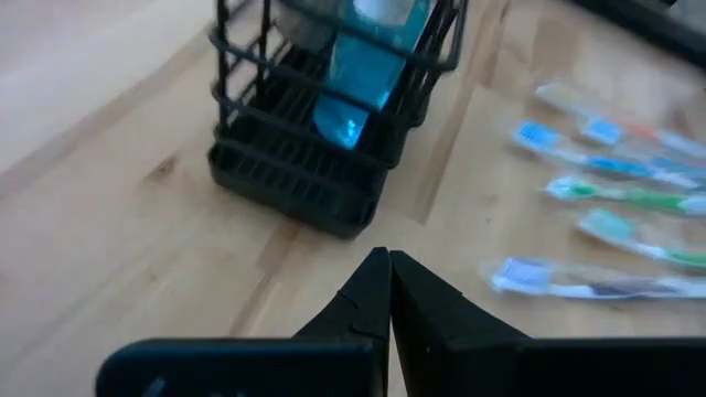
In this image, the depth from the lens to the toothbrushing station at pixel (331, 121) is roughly 19.8cm.
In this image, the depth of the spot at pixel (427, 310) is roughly 6.8cm.
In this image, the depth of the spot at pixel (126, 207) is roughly 18.7cm.
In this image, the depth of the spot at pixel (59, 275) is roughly 16.0cm.
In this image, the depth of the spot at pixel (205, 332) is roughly 16.4cm.
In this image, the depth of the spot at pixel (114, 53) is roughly 24.2cm.
